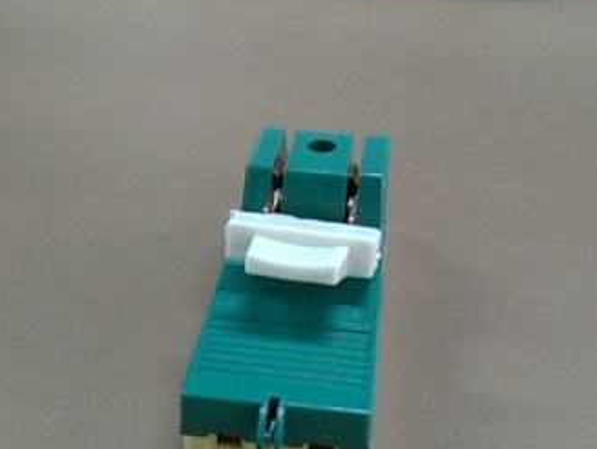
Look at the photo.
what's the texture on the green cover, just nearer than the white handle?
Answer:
straight parallel ridges
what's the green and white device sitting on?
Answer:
it's on a plain, greyish-brown surface.
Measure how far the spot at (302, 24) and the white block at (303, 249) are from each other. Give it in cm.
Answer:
33.2 centimetres
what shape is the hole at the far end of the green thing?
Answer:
round
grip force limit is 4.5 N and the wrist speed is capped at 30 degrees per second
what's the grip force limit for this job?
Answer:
4.5 N
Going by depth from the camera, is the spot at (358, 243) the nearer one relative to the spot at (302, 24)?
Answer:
Yes
